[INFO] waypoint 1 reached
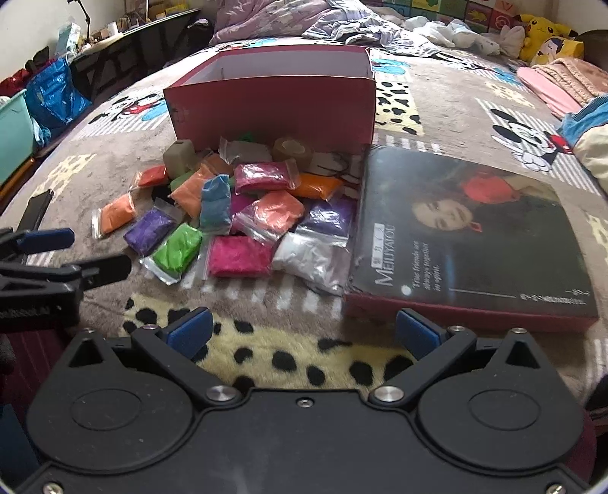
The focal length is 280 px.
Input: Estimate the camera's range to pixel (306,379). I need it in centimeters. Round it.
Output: 20
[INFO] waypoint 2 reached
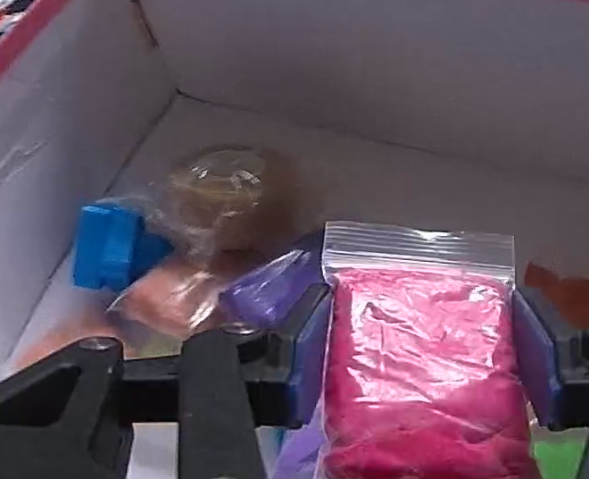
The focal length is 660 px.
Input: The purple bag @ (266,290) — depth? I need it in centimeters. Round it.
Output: 22
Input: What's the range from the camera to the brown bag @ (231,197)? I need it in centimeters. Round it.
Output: 24
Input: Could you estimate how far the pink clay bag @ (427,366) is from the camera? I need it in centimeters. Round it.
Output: 12
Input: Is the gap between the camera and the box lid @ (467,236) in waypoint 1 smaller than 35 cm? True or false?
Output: true
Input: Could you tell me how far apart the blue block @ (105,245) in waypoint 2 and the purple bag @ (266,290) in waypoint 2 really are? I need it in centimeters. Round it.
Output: 7
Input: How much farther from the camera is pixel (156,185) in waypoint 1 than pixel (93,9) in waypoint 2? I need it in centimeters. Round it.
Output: 6
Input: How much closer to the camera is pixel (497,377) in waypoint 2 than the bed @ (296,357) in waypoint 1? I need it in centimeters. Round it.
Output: 9
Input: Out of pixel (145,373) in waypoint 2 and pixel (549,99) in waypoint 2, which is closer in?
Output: pixel (145,373) in waypoint 2
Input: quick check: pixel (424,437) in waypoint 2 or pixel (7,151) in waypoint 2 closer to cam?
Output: pixel (424,437) in waypoint 2
